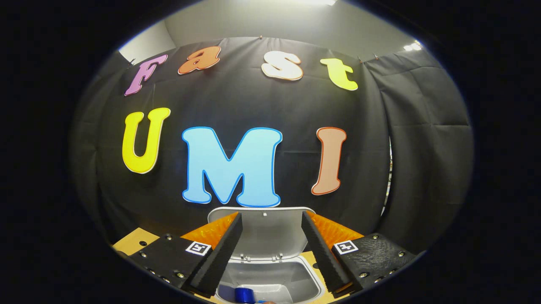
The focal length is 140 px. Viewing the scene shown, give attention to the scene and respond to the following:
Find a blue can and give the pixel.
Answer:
(243, 294)

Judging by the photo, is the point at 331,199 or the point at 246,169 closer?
the point at 246,169

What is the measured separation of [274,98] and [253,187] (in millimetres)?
356

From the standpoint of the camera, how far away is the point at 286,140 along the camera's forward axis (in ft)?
1.443

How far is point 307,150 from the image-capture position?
45.7 cm

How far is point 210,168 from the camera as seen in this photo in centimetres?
39.6

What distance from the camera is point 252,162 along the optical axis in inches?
16.25

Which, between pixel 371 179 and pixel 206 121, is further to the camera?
pixel 371 179

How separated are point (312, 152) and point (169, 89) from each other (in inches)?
25.82

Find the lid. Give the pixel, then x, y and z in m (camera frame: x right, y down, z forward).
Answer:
(264,230), at (-0.014, 0.148, 0.206)

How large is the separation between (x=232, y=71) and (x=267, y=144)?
36.8cm

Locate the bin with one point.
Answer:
(270, 280)

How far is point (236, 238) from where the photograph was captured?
0.113 meters

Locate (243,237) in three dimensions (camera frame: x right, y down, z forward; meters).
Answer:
(-0.054, 0.174, 0.206)

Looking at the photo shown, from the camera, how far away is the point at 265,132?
419 millimetres

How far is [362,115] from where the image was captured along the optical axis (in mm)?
508

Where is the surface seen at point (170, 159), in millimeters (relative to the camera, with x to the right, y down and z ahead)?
(-362, 12, 377)

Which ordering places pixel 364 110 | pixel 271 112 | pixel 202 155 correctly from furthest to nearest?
pixel 364 110 > pixel 271 112 > pixel 202 155

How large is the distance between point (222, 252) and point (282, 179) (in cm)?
37.3

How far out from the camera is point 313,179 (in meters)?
0.472
